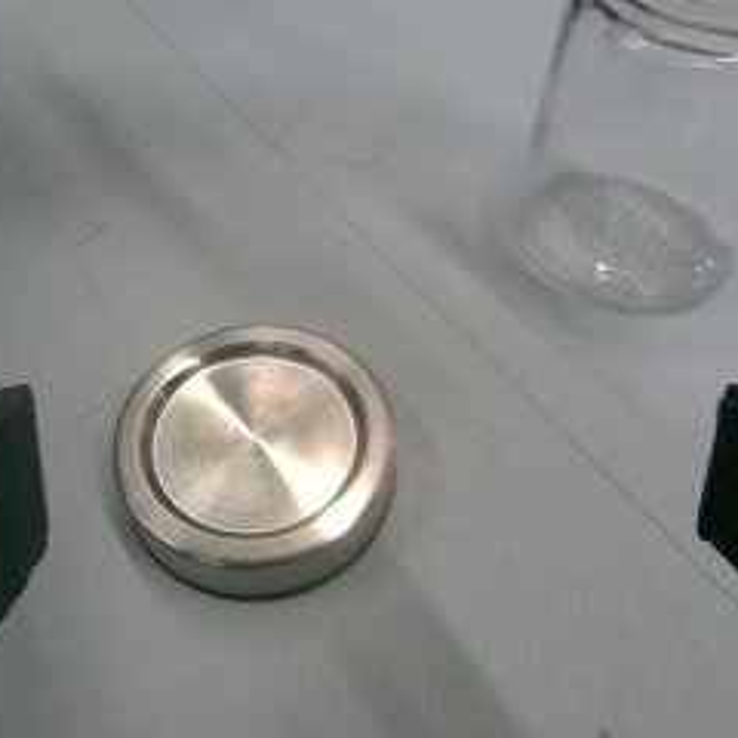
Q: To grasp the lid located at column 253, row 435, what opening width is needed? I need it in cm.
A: 6.8
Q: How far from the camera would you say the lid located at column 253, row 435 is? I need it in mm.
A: 171
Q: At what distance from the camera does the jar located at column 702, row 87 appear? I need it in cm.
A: 17.1
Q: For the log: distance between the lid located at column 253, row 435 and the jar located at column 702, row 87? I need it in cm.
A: 14.6
